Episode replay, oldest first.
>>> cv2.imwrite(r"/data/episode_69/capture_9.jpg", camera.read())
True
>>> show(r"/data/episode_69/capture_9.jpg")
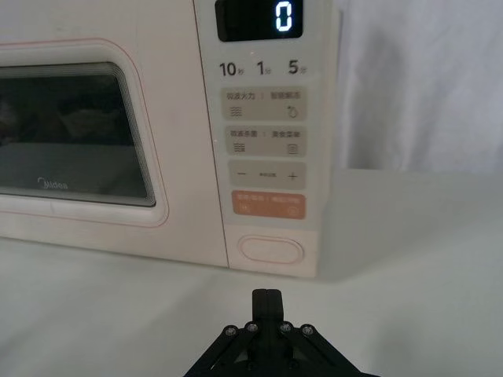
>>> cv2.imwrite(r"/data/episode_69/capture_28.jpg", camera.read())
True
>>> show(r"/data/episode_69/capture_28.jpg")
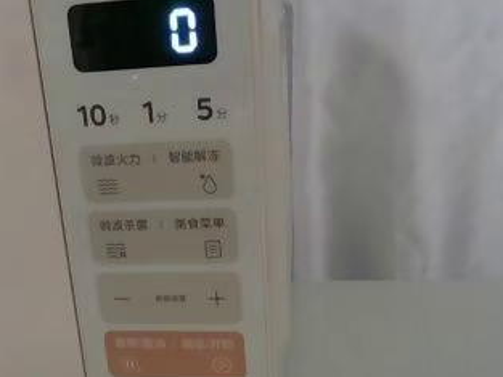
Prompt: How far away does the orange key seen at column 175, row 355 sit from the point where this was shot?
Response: 25.7cm

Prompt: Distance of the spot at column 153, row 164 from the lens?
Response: 23.3cm

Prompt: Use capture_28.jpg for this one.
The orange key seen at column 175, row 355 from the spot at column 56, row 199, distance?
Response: 8.0cm

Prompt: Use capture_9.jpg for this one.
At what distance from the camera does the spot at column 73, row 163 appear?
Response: 28.1cm

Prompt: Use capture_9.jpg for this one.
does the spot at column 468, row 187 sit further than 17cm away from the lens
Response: yes

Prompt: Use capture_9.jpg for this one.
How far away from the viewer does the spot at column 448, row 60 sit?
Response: 44.8cm

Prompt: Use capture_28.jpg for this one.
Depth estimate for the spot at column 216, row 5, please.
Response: 21.5cm

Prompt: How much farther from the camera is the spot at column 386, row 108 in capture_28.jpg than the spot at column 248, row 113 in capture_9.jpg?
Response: 35.3cm

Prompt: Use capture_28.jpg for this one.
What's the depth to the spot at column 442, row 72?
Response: 55.0cm

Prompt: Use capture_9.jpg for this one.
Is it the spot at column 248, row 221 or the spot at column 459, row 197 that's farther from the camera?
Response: the spot at column 459, row 197

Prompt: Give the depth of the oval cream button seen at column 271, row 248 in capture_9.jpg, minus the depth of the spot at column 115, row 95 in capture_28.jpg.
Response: 3.8cm

